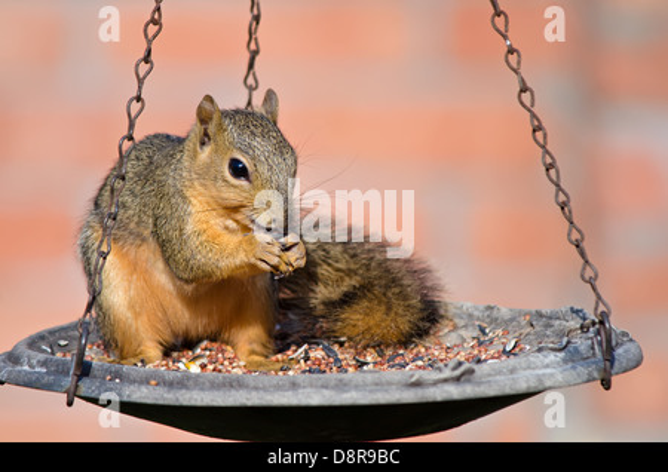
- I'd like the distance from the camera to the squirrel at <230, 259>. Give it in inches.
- Around 28.2 inches.
